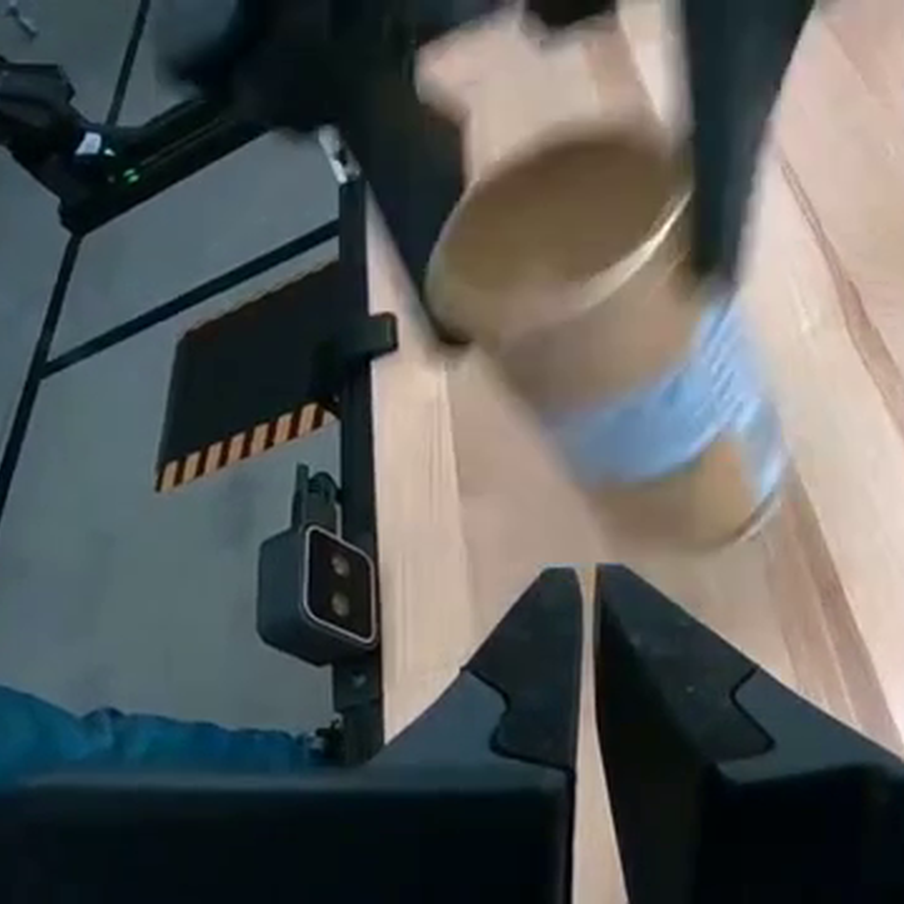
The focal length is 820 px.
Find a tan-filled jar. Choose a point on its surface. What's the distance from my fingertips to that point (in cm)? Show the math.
Where the fingertips would meet: at (583, 595), depth ≈ 10.9 cm
Tan-filled jar: at (563, 285), depth ≈ 16.8 cm
Ahead = object depth − fingertip depth = 16.8 − 10.9 = 5.9 cm
Right of the fingertips ≈ 0.2 cm
Down from the fingertips ≈ -5.4 cm
Straight-line distance = √(ahead² + right² + down²) = √(5.9² + 0.2² + (-5.4)²) = 8.0 cm
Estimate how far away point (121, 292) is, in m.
2.37
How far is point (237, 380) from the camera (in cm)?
188.9
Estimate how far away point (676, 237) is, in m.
0.16
